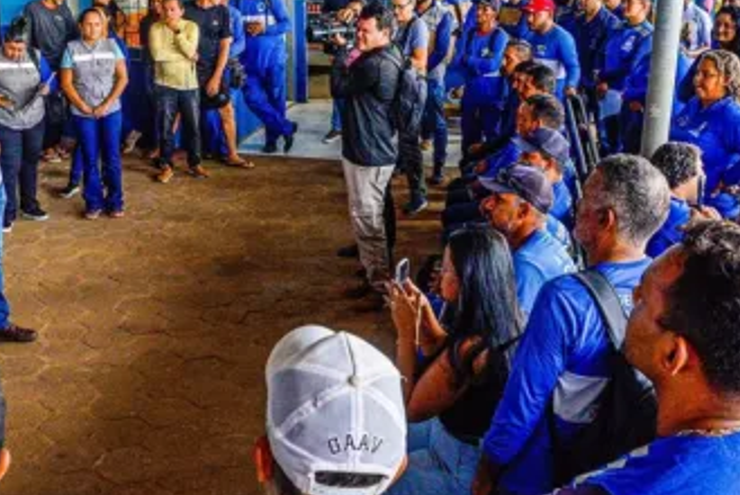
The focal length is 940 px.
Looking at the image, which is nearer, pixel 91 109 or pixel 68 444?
pixel 68 444

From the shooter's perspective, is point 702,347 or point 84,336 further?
point 84,336

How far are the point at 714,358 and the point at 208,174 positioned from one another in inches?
319

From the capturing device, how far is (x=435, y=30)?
376 inches

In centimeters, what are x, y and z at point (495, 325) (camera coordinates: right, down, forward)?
(40, 25, 313)

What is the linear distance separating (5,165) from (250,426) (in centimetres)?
395

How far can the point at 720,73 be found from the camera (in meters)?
5.42

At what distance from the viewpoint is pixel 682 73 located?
8.03m

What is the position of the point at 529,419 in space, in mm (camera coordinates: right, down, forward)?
(450, 491, 2770)

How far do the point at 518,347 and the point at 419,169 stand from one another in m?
5.21

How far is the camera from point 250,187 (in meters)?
9.17

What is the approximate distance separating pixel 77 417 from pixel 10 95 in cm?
343

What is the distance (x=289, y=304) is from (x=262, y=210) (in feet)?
7.27

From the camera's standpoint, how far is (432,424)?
11.3ft

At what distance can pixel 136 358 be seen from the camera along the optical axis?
557cm

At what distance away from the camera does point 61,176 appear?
31.0 feet

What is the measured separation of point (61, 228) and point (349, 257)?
8.36ft

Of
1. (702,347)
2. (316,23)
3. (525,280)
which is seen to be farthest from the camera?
(316,23)

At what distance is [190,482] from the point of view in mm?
4348

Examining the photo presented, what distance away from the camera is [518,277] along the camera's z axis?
11.4ft

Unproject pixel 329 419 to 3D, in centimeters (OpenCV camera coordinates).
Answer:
(-7, 28, 155)

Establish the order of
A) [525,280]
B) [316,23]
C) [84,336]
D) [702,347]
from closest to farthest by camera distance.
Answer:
[702,347] < [525,280] < [84,336] < [316,23]

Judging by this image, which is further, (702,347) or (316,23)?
(316,23)
